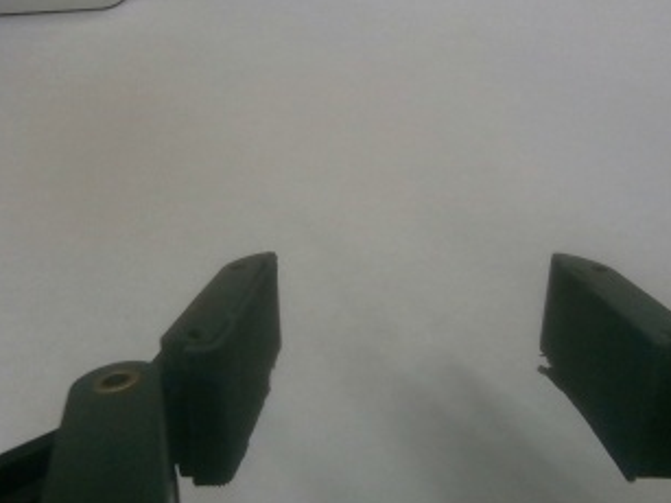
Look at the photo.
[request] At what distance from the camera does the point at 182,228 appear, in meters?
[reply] The point at 182,228 sits about 0.190 m away.
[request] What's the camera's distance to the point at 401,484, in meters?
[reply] Roughly 0.124 m.
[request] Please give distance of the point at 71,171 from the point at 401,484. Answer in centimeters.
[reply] Just about 19.1 cm.
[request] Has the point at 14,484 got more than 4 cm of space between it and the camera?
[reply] yes
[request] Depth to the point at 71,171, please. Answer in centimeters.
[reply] 21.9 cm, roughly.
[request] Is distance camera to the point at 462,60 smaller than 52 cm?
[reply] yes
